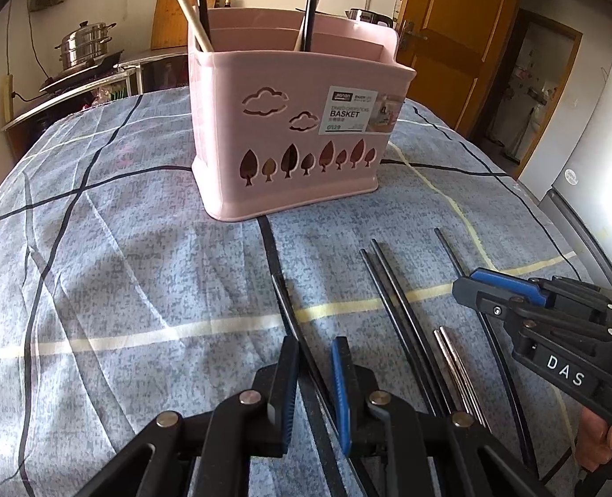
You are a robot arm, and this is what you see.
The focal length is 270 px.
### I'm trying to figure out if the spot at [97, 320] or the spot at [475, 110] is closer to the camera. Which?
spot at [97, 320]

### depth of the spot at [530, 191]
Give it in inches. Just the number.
78.7

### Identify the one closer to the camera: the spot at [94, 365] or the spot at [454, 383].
spot at [94, 365]

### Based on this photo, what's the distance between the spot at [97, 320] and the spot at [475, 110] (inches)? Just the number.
78.9

